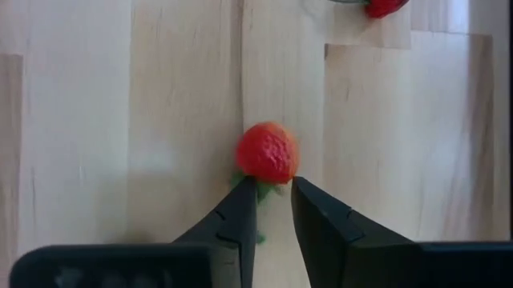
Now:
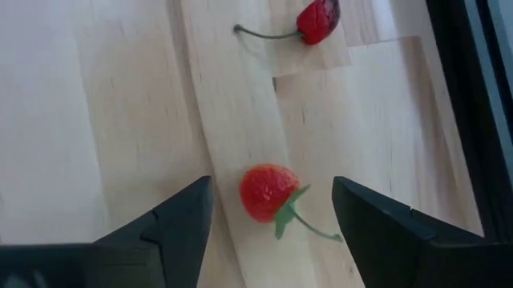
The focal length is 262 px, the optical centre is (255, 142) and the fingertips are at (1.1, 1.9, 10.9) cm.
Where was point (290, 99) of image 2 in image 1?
[338, 70]
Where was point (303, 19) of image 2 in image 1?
out of view
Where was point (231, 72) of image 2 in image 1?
[283, 28]
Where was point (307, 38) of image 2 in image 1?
[371, 7]
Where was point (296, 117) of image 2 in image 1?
[339, 89]
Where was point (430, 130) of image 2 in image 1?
[479, 140]
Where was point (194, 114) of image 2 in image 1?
[236, 61]
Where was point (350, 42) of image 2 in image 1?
[415, 24]
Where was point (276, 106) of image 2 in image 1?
[322, 74]
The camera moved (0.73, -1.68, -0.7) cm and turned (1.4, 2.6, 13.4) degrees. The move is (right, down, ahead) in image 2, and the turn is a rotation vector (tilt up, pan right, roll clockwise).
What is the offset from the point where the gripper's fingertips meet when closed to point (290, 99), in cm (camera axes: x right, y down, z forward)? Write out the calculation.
Match in image 1: (338, 70)
Lens distortion: small
Corrected for the turn = (338, 70) rotated by (-1.4, -2.6, -13.4) degrees = (307, 62)
Disparity in y = 62 - 99 = -37 px
Pixels from centre = 62 - 142 = -80 px
Depth = (focal length * move down - pixels from centre * move ahead) / disparity = (262 * (-1.68) - (-80) * (-0.7)) / (-37) = (-440.16 - 56) / (-37) = -496.16 / (-37) = 13.4 cm
Right of the camera = (x - centre x) * depth / focal length = (290 - 255) * 13.4 / 262 = 1.8 cm
Down from the camera = (y - centre y) * depth / focal length = (99 - 142) * 13.4 / 262 = -2.2 cm
From the fingertips = (right, down, depth) - fingertips = (1.8, -2.2, 13.4) - (1.1, 1.9, 10.9) = (0.7, -4.1, 2.5) cm
Between the fingers? no
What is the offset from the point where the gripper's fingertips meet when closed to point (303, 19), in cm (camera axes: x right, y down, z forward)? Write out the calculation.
Match in image 1: out of view, so can't triangulate
Estimated depth ~ 12.4 cm
Right of the camera = (x - centre x) * depth / focal length = (303 - 255) * 12.4 / 262 = 2.3 cm
Down from the camera = (y - centre y) * depth / focal length = (19 - 142) * 12.4 / 262 = -5.8 cm
From the fingertips = (right, down, depth) - fingertips = (2.3, -5.8, 12.4) - (1.1, 1.9, 10.9) = (1.2, -7.7, 1.5) cm
Between the fingers? no
